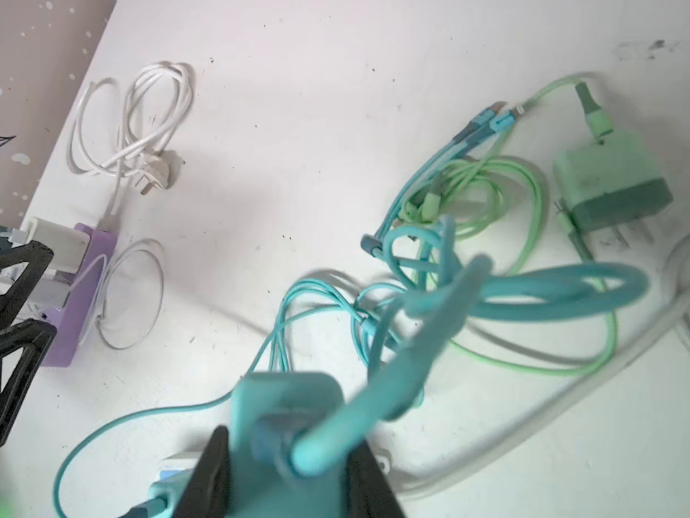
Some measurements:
For this image, is the purple power strip at pixel (78, 295) less than 72 centimetres away from the camera? (yes/no)
Answer: yes
How much greater is the camera distance to the green charger at pixel (611, 183) than to the teal charger plug at pixel (288, 457)? I need it in centimetres. A rough figure will do. Spell it out.
Answer: sixteen centimetres
From this vantage point, how far off is the spot at pixel (200, 499)? I need it in centimetres. A rough figure will do. Spell it out.
Answer: seven centimetres
From where this photo was taken, how far away is the spot at pixel (214, 446)? I need it in centimetres. A rough figure will do. Spell it out.
Answer: eight centimetres
Which sits in front relative to the camera, the spot at pixel (126, 242) or the spot at pixel (583, 10)?
Answer: the spot at pixel (583, 10)
I'd like the distance from the camera to the spot at pixel (107, 385). I need it in centimetres. A rough figure will do. Spell it out.
Answer: thirty-eight centimetres
please estimate depth for the spot at pixel (174, 138)
I need it in centimetres. A rough figure will do. Spell it out.
Answer: forty-three centimetres
What's the camera's distance to the spot at pixel (351, 497)? I need it in centimetres. A rough figure will do. Spell it out.
Answer: seven centimetres
